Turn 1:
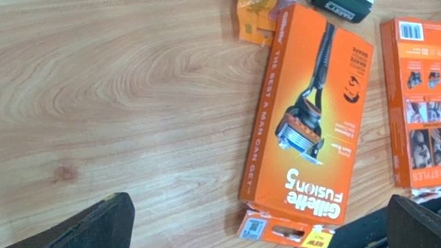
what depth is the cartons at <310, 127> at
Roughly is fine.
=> 388mm
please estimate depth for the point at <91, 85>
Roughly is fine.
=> 339mm
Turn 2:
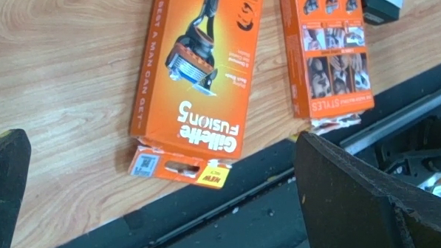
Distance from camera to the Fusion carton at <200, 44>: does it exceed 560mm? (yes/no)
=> no
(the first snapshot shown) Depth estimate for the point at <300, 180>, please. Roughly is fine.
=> 380mm
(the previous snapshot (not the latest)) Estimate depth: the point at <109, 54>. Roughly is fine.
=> 348mm
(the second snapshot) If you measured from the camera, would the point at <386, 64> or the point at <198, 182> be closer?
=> the point at <198, 182>
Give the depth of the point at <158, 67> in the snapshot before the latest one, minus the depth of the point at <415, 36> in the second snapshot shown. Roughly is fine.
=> -265mm
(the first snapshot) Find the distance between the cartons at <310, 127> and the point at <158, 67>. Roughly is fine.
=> 136mm
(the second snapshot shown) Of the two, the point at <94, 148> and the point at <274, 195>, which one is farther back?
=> the point at <274, 195>
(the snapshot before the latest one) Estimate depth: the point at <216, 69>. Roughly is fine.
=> 384mm
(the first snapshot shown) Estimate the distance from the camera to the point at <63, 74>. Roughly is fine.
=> 332mm
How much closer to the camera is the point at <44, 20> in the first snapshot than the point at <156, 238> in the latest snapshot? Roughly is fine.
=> 72mm
